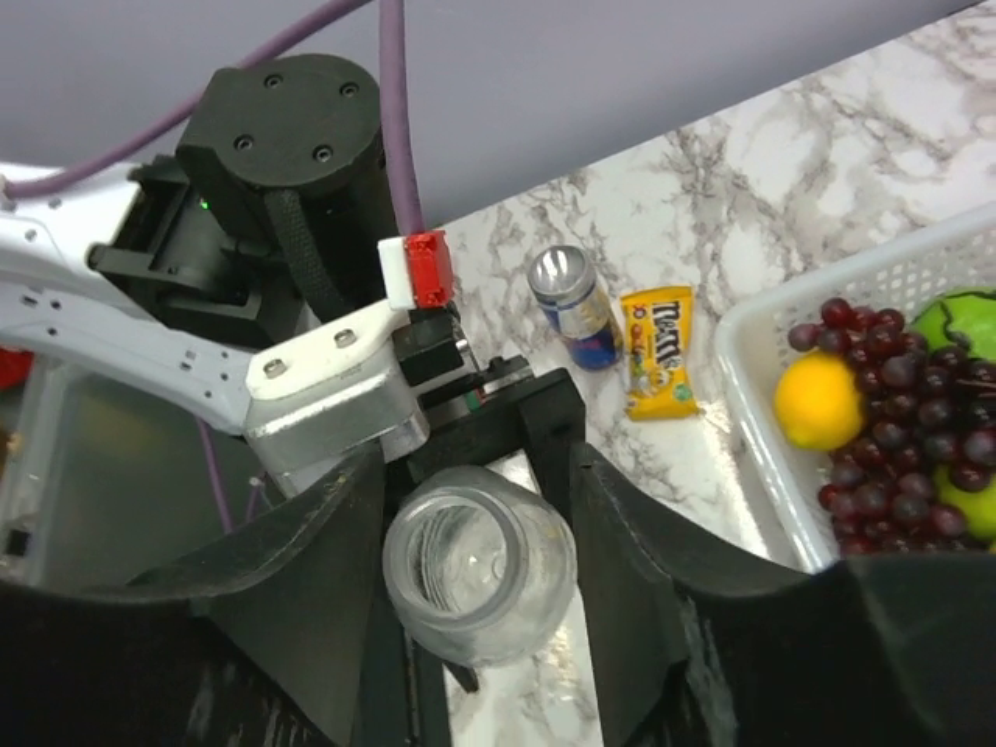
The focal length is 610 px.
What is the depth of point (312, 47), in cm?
56.5
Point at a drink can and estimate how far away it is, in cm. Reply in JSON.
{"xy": [573, 304], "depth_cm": 47.2}
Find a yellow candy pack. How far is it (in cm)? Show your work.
Location: (659, 350)
Edges: (627, 354), (688, 351)
Size in the image = sqrt((688 - 627)^2 + (354 - 351)^2) = 61 px
True size ≈ 5.3 cm
Depth = focal length * true size / size in the image = 610 * 5.3 / 61 = 53.0 cm
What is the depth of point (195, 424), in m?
0.745
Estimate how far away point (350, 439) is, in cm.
15.8
